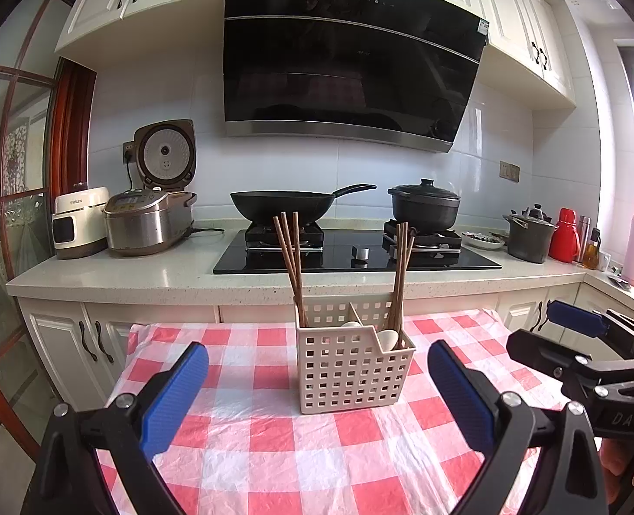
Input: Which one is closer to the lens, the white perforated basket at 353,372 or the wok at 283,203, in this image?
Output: white perforated basket
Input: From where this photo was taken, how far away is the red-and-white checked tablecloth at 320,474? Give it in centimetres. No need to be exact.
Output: 23
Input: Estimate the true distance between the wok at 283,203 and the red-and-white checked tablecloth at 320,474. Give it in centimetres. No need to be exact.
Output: 58
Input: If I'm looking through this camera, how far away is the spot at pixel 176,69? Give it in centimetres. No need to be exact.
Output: 81
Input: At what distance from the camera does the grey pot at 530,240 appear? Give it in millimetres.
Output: 751
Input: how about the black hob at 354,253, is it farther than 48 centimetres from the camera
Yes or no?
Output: yes
